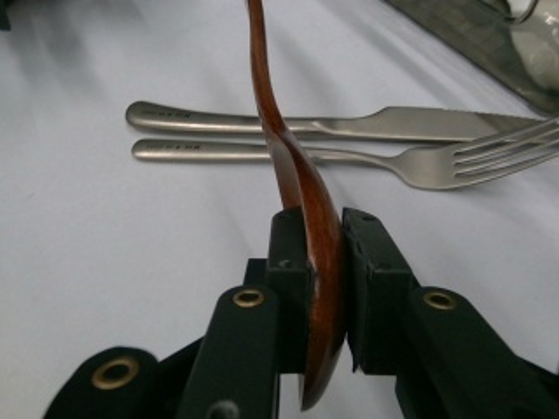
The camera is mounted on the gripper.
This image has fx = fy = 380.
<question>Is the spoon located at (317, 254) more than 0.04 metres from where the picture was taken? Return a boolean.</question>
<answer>True</answer>
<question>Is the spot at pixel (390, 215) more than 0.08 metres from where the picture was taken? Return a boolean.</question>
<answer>True</answer>
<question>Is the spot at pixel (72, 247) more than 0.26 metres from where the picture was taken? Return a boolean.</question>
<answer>False</answer>
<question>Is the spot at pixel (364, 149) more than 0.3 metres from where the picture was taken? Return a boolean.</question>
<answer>False</answer>
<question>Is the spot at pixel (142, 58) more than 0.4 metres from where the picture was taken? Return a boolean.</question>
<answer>False</answer>
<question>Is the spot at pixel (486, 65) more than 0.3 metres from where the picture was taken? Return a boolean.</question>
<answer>False</answer>
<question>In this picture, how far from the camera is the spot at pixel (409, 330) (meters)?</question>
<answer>0.065</answer>
